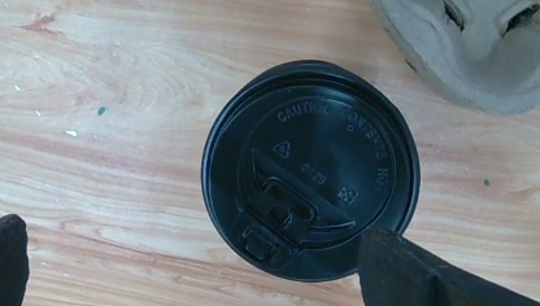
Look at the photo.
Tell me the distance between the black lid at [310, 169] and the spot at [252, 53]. 13.2 centimetres.
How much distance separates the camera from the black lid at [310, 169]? 22.1 centimetres.
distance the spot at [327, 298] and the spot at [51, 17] 24.8 centimetres.
